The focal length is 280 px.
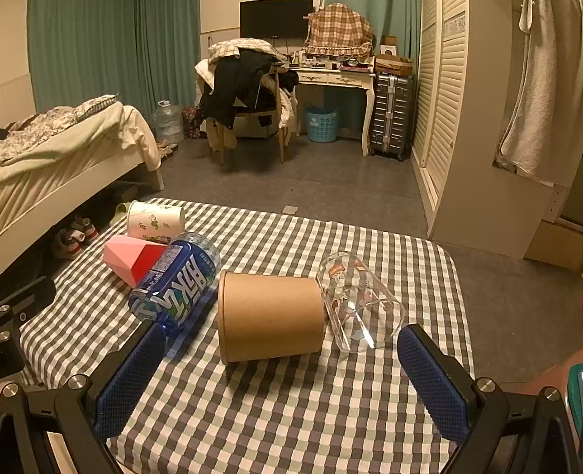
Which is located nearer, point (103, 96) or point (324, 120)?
point (103, 96)

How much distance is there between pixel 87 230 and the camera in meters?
1.17

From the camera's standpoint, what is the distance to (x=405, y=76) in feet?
6.09

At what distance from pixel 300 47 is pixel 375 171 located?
142.9 centimetres

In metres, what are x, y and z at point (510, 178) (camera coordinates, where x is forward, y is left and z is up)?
(0.963, -1.001, 0.273)

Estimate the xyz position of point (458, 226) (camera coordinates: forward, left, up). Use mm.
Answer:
(1196, -821, 57)

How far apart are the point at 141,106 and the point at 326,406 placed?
3905 mm

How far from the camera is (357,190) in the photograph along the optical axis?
1.73m

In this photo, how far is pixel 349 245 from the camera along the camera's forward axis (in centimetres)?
40.9

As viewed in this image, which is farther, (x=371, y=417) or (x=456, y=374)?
(x=371, y=417)

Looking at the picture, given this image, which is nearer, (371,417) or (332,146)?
(371,417)

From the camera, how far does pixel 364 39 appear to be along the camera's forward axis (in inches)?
76.78

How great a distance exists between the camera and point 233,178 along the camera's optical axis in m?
1.85

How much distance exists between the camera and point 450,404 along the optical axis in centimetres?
6.2

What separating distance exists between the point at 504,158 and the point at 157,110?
9.418 ft

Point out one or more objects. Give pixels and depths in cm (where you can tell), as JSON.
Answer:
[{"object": "glass", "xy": [357, 301]}, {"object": "brown paper cup", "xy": [270, 317], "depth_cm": 21.8}, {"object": "blue cup", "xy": [177, 285], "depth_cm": 25.7}]

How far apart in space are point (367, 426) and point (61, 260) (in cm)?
155.6

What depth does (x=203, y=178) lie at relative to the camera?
1861 millimetres
